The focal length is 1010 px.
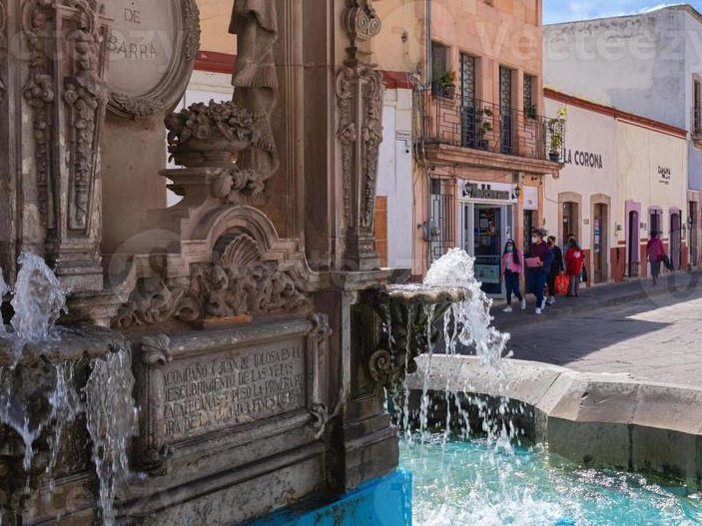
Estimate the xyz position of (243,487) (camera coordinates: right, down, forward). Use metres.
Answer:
(-0.43, 0.91, 4.13)

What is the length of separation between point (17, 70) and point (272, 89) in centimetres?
155

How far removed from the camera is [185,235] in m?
3.93

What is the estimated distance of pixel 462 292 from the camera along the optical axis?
4.70 meters

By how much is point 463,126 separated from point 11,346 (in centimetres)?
1930

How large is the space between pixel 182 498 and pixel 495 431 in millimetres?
3428

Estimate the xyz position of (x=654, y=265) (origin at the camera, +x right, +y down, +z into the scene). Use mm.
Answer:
(8868, 77, 28676)

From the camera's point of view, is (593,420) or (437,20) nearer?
(593,420)

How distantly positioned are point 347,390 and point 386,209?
47.2ft

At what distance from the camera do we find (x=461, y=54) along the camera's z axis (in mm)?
22051

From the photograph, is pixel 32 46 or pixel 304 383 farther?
pixel 304 383

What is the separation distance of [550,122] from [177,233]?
72.4 ft

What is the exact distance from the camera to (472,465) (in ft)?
20.5

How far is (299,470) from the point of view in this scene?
446 cm

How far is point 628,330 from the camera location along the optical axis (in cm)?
1546

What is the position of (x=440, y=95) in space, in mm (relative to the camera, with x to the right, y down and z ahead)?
(1880, -3466, 20947)

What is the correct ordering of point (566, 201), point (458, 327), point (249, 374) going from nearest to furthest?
1. point (249, 374)
2. point (458, 327)
3. point (566, 201)

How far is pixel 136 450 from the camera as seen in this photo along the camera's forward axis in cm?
371

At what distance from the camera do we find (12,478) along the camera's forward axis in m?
3.27

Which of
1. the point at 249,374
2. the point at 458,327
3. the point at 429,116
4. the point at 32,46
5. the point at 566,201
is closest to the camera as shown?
the point at 32,46

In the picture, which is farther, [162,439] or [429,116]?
[429,116]

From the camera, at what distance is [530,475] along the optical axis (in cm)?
599

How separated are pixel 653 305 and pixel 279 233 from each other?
1757 cm
